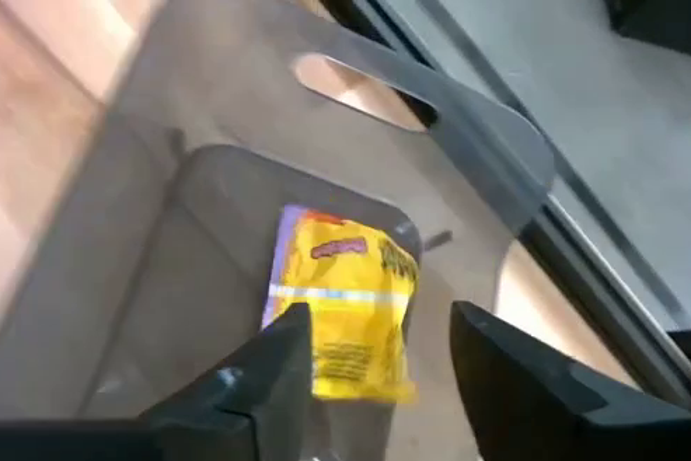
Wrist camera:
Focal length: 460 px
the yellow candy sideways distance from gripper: Left 0.013 m.
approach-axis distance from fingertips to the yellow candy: 0.072 m.
